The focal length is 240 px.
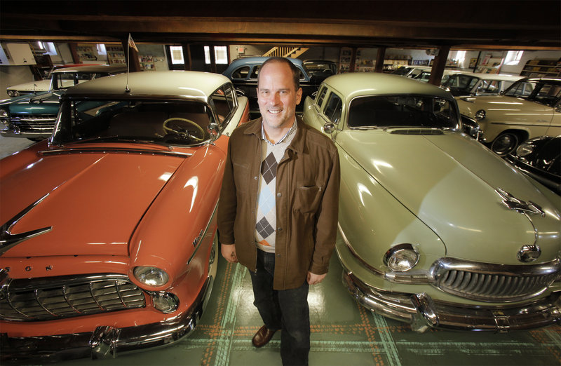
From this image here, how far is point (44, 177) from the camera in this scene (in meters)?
1.83

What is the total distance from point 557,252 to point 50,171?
3.74 metres

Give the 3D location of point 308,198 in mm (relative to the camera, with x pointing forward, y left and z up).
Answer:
(1232, -142, -81)

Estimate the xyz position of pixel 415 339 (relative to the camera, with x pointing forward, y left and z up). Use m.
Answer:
(1.97, -1.11, -1.28)

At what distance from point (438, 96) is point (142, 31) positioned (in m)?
4.54

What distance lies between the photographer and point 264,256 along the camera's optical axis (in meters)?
1.43

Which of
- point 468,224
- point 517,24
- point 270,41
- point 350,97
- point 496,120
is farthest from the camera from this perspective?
point 270,41

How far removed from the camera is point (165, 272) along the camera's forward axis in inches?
53.0

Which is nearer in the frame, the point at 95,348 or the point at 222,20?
the point at 95,348

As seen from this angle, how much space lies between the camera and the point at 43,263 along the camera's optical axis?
1.32 metres

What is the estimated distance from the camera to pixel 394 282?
167 cm

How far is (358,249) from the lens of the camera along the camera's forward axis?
1.77m

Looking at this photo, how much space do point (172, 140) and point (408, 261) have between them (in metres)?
2.22

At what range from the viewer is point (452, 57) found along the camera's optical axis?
719 inches

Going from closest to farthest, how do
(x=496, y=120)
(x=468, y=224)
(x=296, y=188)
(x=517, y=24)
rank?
(x=296, y=188) < (x=468, y=224) < (x=517, y=24) < (x=496, y=120)

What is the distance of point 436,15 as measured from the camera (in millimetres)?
2045

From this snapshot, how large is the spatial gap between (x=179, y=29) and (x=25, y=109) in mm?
3316

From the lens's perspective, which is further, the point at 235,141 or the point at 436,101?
the point at 436,101

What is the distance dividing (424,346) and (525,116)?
503 cm

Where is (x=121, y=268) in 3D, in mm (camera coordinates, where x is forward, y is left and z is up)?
(1340, 887, -480)

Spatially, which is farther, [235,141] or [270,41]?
[270,41]

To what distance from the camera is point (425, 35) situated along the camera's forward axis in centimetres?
322

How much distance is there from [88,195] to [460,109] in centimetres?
625
